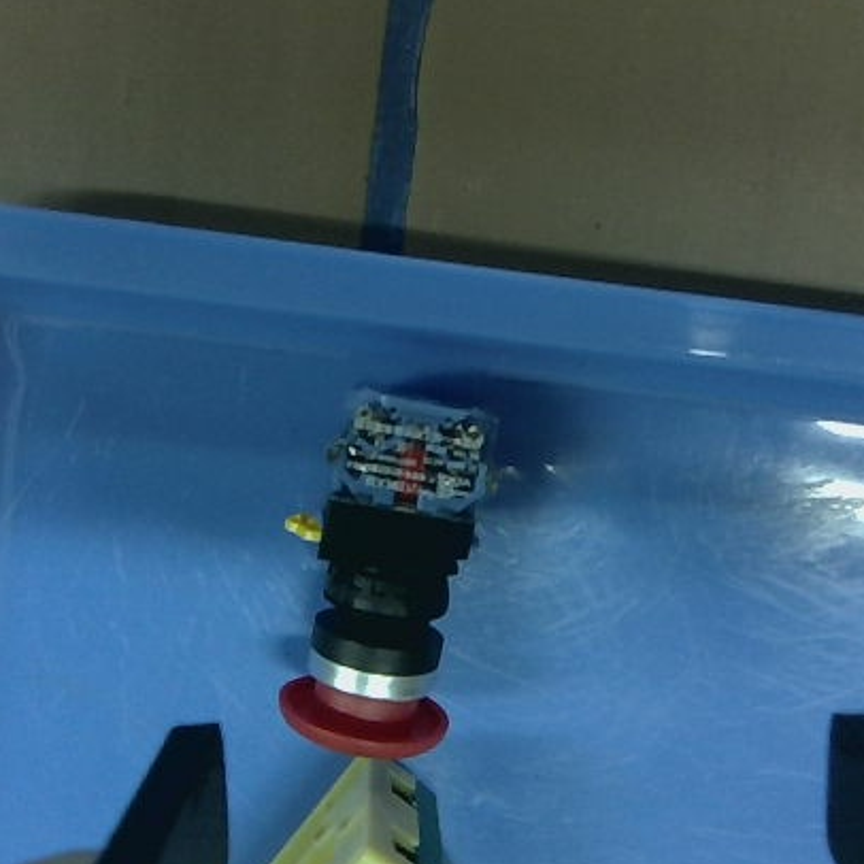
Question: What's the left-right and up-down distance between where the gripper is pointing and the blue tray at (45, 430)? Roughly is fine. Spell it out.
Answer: left one hundred six millimetres, up thirty-nine millimetres

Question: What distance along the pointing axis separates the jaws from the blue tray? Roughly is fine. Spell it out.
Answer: seventy-five millimetres

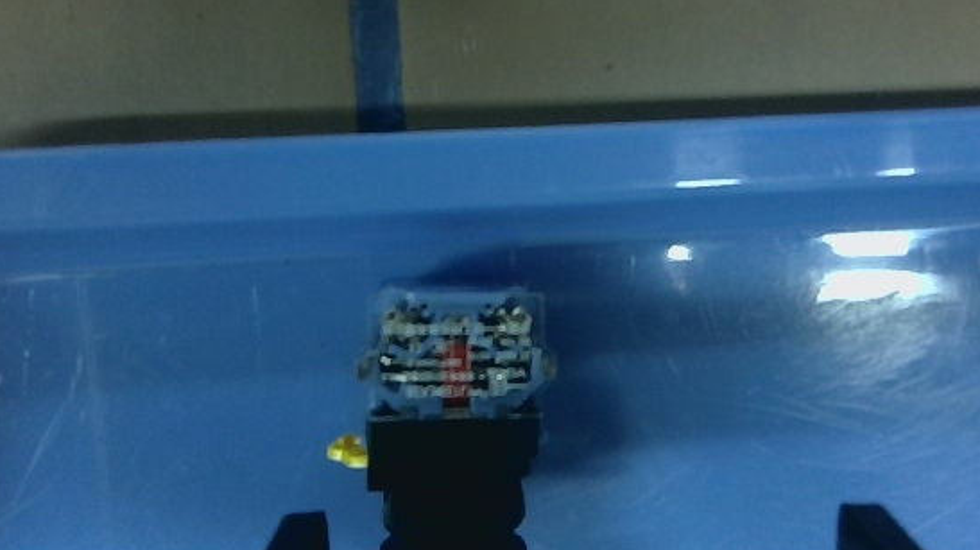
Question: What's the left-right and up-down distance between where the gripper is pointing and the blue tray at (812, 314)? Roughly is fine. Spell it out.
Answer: right fifty-five millimetres, up thirty-five millimetres

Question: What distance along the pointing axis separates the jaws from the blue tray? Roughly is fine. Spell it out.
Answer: thirty-three millimetres

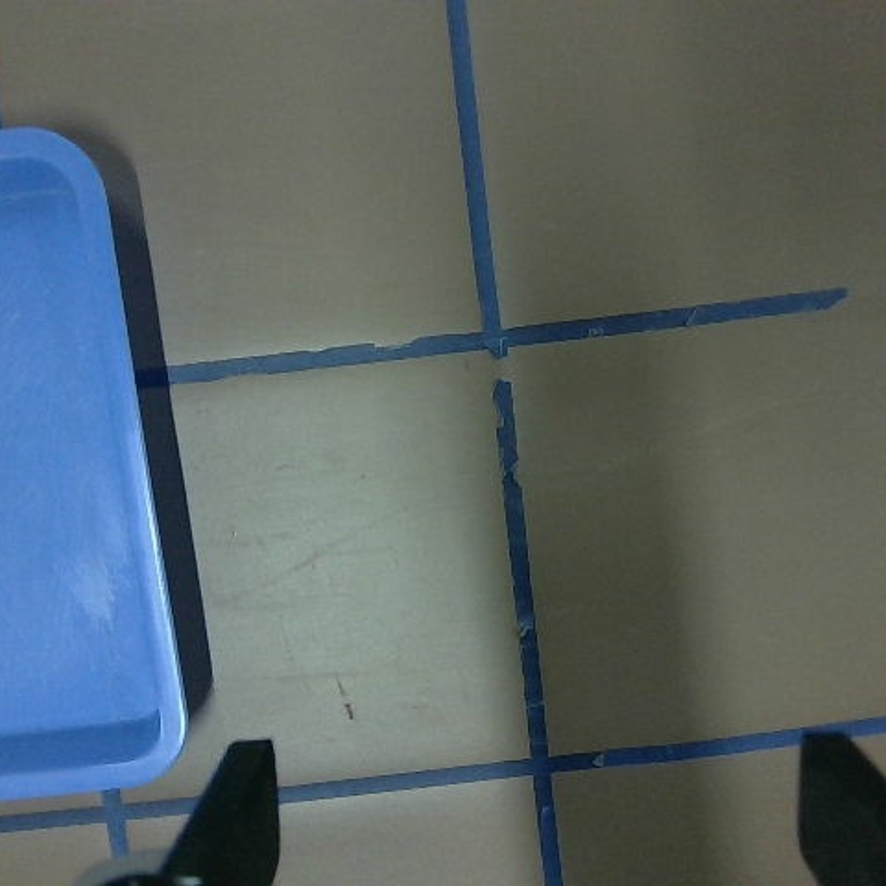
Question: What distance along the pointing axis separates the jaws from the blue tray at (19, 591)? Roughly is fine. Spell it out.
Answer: two hundred ninety-one millimetres

